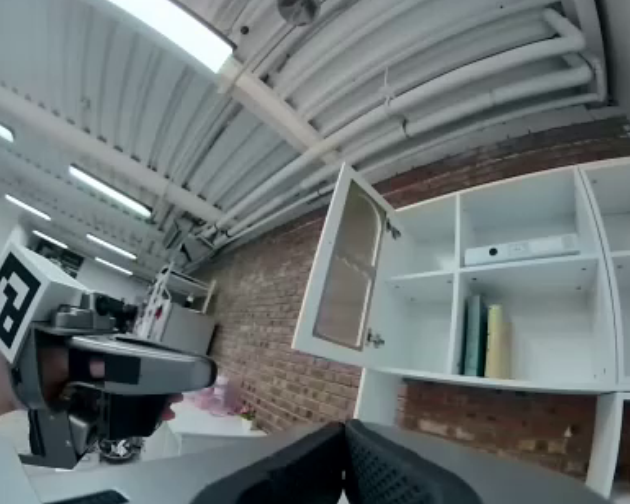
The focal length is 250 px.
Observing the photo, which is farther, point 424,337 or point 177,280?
point 177,280

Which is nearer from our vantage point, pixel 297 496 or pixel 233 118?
pixel 297 496

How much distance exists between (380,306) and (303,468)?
0.88 meters

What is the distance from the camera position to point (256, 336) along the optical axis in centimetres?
227.2

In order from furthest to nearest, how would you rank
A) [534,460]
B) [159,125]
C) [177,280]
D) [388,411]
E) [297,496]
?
1. [177,280]
2. [159,125]
3. [388,411]
4. [534,460]
5. [297,496]

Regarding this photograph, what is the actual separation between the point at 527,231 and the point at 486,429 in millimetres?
821

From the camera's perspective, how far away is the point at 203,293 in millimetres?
3770

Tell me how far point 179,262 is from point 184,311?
7.024 ft

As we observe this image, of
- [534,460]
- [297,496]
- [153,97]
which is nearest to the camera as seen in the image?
[297,496]

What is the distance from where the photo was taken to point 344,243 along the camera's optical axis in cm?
83.5

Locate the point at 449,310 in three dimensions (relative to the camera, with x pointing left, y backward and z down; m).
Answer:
(-0.549, -0.902, 0.227)

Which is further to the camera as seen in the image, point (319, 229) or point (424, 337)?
point (319, 229)

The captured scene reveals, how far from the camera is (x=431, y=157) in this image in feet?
5.44

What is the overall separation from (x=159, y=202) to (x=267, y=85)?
308.0cm

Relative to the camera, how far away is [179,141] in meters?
2.84

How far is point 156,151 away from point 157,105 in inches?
33.53

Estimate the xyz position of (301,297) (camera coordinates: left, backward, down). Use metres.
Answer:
(0.113, -2.031, 0.371)

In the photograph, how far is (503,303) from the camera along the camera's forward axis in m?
0.78

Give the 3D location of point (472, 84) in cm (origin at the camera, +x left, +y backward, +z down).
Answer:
(-84.9, -114.3, -99.3)

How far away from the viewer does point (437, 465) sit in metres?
0.05

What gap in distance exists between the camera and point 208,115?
239.9 cm

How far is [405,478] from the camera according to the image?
0.05 metres

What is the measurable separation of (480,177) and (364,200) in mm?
906
